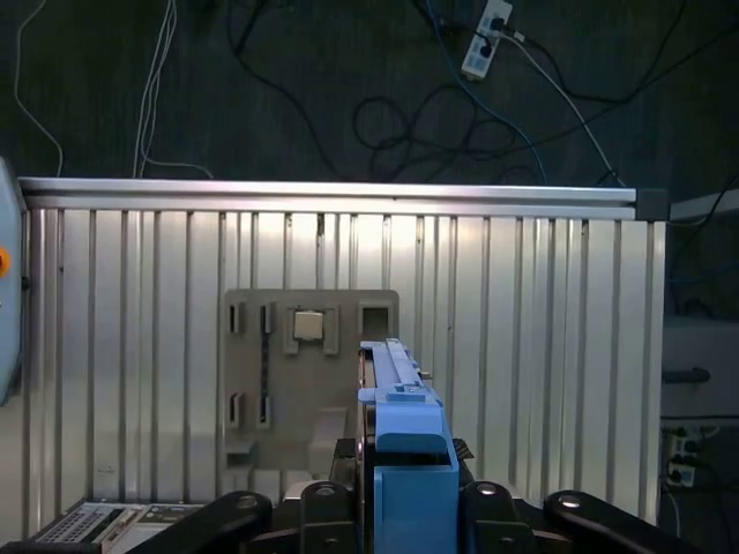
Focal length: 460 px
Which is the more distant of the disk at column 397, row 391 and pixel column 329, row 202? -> pixel column 329, row 202
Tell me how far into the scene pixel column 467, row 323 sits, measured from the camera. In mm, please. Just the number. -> 554
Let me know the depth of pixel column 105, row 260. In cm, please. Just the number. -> 55.5
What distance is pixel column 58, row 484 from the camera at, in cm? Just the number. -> 55.9
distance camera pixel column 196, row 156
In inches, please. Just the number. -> 55.1
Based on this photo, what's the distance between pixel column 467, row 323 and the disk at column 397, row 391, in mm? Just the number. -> 430
